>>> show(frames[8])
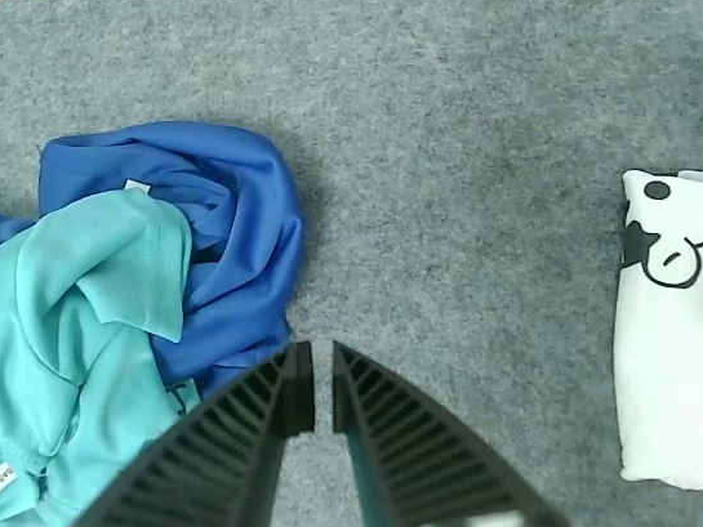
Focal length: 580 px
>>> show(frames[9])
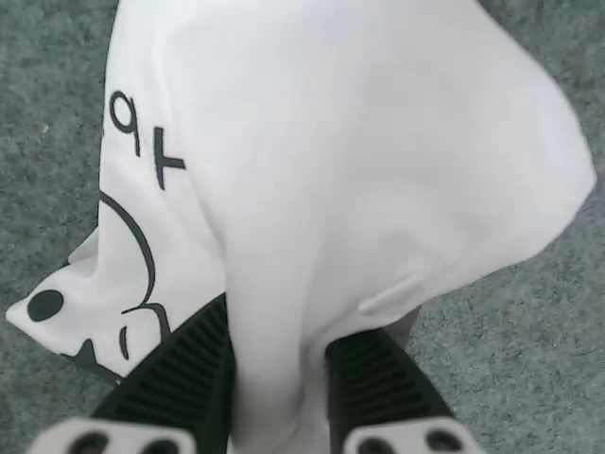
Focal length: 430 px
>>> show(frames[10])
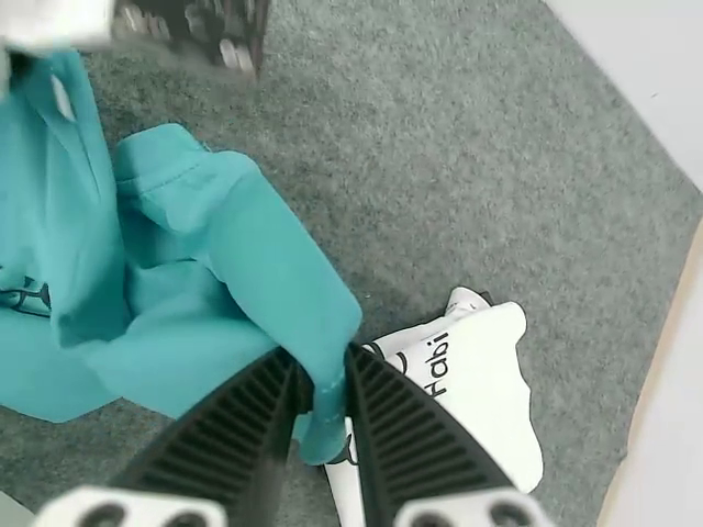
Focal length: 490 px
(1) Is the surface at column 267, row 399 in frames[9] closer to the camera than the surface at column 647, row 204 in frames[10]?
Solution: Yes
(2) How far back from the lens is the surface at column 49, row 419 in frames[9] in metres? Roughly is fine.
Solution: 0.20 metres
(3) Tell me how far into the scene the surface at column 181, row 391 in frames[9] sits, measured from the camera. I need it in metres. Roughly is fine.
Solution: 0.09 metres
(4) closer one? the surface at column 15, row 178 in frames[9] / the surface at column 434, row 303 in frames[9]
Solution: The surface at column 15, row 178 in frames[9]
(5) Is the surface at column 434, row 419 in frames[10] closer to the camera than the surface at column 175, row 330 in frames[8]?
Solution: Yes
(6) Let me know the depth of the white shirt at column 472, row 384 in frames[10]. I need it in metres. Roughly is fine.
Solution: 0.34 metres
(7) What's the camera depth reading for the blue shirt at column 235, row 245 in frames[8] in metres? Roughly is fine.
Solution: 0.28 metres
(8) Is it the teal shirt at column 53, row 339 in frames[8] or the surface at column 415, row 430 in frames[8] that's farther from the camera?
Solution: The teal shirt at column 53, row 339 in frames[8]
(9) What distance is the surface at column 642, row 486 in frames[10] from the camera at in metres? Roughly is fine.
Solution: 0.47 metres
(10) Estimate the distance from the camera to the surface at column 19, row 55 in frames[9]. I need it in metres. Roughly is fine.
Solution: 0.17 metres
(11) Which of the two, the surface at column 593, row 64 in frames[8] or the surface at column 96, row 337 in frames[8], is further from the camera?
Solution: The surface at column 593, row 64 in frames[8]
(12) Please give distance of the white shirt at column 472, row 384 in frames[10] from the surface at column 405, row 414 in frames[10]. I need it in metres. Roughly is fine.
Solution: 0.26 metres
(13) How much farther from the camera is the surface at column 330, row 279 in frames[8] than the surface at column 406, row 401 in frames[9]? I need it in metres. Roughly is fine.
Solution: 0.22 metres
